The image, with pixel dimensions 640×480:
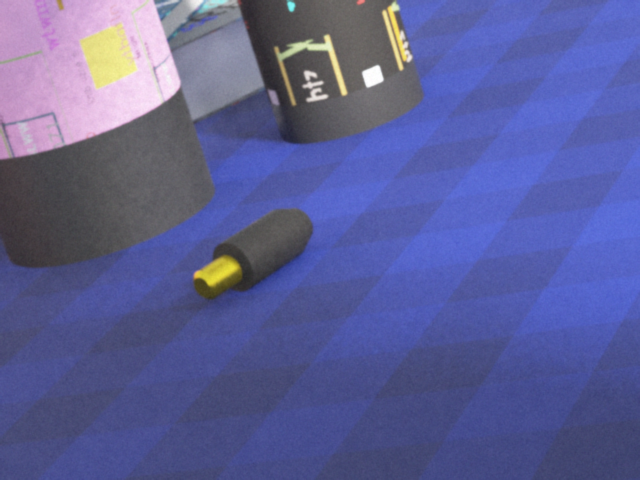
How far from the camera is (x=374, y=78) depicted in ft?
2.63

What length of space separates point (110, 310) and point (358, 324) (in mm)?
109

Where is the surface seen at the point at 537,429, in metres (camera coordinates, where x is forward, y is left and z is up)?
(0.518, -0.050, -0.043)

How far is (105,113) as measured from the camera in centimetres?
74.4

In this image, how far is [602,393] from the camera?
52.6cm

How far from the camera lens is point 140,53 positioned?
0.75 m

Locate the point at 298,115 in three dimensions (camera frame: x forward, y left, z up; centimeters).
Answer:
(80.8, 0.8, 4.4)

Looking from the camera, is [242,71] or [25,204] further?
[242,71]

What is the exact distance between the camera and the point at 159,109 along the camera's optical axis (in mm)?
757

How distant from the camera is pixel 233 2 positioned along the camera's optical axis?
0.93m

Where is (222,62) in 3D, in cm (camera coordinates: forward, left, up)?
(89.8, 3.9, 7.0)

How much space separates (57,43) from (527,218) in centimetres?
17.3

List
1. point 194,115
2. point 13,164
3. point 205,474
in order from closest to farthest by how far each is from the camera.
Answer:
point 205,474
point 13,164
point 194,115

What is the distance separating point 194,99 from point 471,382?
0.36 metres

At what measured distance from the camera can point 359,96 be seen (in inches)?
31.49

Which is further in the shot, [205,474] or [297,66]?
[297,66]

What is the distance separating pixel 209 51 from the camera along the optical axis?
0.89 metres

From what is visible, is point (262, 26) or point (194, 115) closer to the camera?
point (262, 26)

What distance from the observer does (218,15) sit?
915 millimetres

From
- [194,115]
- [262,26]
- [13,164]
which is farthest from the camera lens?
[194,115]

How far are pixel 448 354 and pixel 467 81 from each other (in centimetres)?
26.3

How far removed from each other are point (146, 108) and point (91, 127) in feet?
0.07

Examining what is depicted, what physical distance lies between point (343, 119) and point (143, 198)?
0.286 feet
